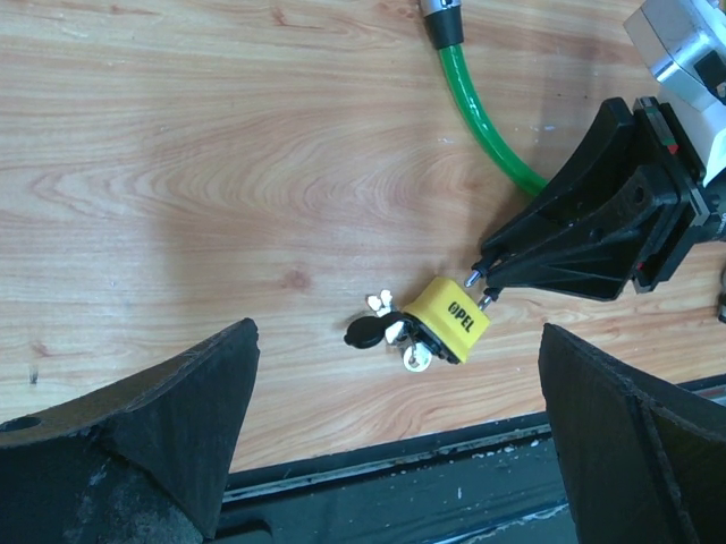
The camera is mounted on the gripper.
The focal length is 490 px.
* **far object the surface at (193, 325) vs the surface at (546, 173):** the surface at (546, 173)
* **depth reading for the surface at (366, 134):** 28.7 centimetres
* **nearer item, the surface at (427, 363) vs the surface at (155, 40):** the surface at (155, 40)
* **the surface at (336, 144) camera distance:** 28.3 centimetres
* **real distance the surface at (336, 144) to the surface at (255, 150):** 4.5 centimetres
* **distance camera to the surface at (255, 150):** 27.0 centimetres
